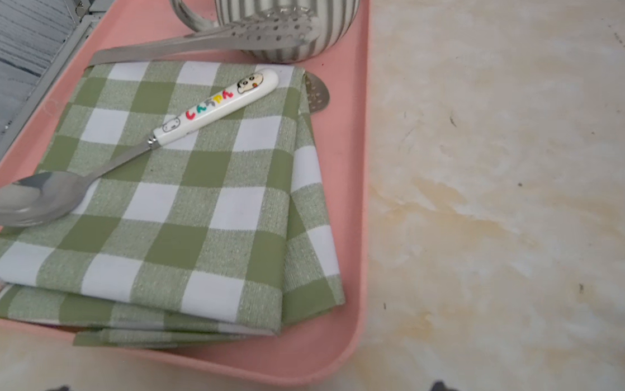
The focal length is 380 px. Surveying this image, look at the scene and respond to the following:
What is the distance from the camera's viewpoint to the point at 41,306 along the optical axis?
0.148m

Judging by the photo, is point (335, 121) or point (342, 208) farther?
point (335, 121)

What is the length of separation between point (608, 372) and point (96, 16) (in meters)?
0.433

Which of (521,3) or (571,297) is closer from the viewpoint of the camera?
(571,297)

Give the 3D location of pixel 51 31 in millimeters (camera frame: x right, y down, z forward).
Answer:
(-275, -162, 348)

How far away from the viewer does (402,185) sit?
0.705 feet

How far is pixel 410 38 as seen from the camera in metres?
0.293

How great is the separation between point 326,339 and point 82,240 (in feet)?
0.394

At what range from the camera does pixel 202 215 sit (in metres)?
0.174

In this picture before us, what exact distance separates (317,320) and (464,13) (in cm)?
25.9

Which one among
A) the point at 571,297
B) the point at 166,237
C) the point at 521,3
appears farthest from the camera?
the point at 521,3

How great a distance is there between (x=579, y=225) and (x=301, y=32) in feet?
0.550

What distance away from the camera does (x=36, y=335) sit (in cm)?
15.0

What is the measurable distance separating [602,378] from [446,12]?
24.8cm

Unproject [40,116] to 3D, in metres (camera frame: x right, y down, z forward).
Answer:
(-0.179, -0.049, 0.217)

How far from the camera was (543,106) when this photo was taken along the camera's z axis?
10.07 inches

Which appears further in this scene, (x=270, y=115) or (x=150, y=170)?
(x=270, y=115)

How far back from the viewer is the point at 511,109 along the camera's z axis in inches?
9.96

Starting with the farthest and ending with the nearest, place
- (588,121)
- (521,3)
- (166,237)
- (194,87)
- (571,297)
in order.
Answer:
(521,3) → (588,121) → (194,87) → (571,297) → (166,237)

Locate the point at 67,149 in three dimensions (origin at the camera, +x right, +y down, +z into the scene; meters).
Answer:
(-0.144, -0.025, 0.196)

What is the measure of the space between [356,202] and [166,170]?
101 millimetres

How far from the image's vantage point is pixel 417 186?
0.215 metres

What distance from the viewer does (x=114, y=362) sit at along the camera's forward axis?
0.150m
